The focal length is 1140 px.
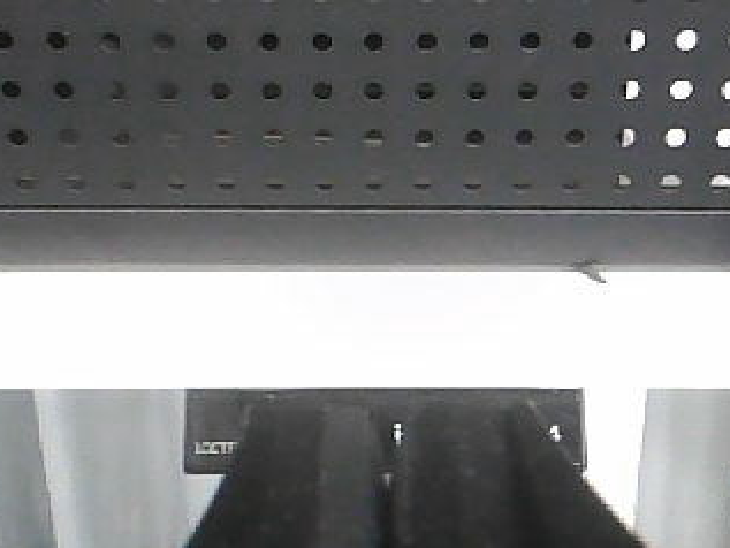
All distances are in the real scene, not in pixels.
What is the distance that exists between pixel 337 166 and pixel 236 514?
0.281 metres

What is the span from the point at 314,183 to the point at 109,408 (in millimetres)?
955

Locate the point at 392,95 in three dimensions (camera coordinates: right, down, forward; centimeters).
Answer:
(0.9, -5.6, 35.6)

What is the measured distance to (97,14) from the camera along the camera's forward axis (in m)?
0.345

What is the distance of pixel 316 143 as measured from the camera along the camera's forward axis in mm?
365

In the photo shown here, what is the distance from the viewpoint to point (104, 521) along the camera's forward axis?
1332mm

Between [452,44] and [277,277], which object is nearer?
[452,44]

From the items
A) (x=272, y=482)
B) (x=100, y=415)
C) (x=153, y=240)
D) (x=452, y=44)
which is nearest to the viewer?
(x=272, y=482)

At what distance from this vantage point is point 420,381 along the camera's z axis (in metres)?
0.371

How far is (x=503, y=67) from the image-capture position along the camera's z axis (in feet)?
1.150

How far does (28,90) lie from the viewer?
35.8cm

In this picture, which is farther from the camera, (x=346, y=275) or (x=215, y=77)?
(x=346, y=275)

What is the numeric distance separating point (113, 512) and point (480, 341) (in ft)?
3.448

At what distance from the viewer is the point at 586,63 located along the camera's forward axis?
0.349 m

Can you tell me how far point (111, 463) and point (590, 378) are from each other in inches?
40.33

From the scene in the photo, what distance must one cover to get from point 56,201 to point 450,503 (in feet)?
0.999

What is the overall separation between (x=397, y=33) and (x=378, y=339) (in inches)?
3.93

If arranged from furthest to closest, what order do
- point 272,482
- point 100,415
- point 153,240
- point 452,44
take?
1. point 100,415
2. point 153,240
3. point 452,44
4. point 272,482

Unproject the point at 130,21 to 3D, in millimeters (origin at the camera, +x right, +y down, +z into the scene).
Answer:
(-72, -77, 346)

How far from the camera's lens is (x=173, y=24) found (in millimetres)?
346

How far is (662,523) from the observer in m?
1.323

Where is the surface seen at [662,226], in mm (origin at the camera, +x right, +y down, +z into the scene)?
(98, -16, 376)

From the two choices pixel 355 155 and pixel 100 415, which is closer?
pixel 355 155
